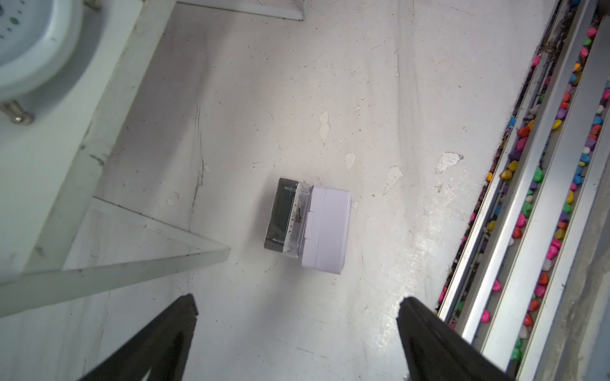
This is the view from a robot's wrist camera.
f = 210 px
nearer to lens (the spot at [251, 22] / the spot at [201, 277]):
the spot at [201, 277]
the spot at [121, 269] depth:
10.5 centimetres
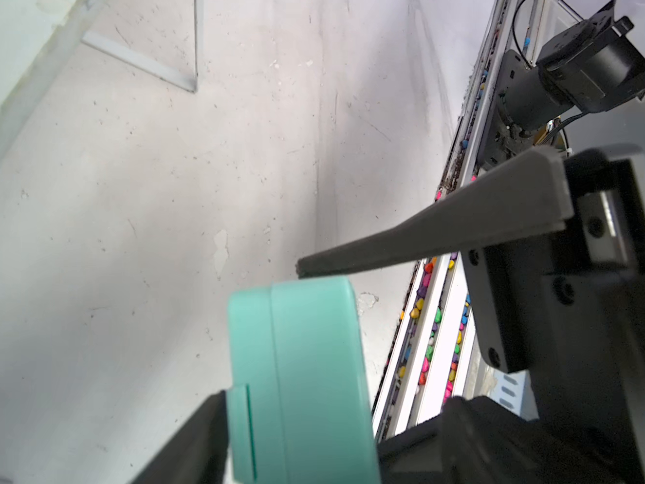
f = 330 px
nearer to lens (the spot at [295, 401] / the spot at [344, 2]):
the spot at [295, 401]
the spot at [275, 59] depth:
32.5 centimetres
